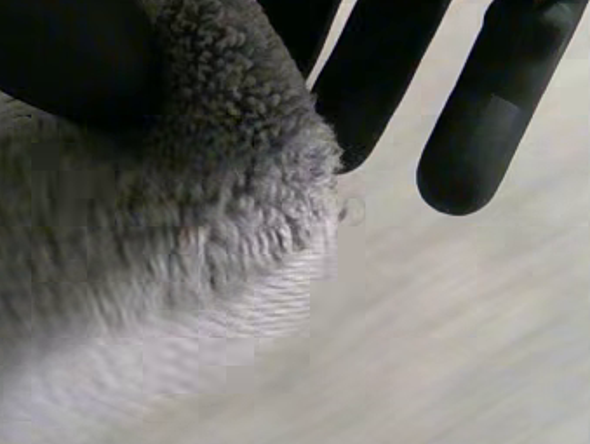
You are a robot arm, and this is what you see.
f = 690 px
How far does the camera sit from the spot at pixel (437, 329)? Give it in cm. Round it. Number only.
55
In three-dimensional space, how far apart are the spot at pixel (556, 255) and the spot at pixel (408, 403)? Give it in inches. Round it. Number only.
7
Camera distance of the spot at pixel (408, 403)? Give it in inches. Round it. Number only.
21
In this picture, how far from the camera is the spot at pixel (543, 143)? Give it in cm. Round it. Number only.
57
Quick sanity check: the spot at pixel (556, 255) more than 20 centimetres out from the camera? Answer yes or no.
Yes
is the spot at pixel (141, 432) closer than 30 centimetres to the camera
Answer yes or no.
No
